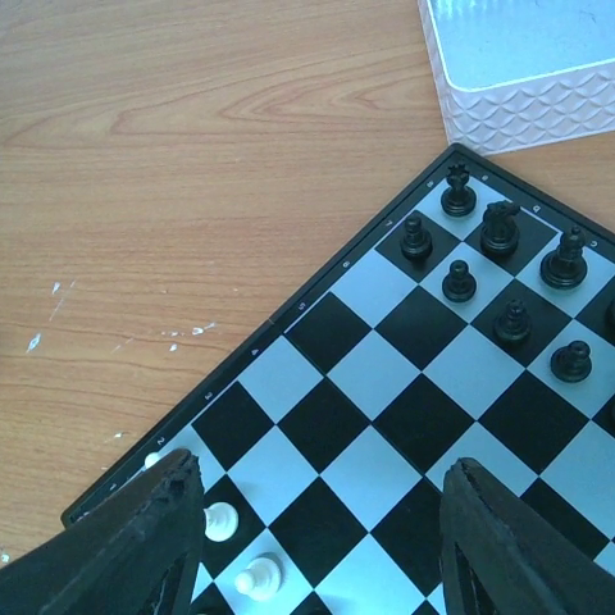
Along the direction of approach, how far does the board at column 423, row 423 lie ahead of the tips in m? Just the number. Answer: 0.100
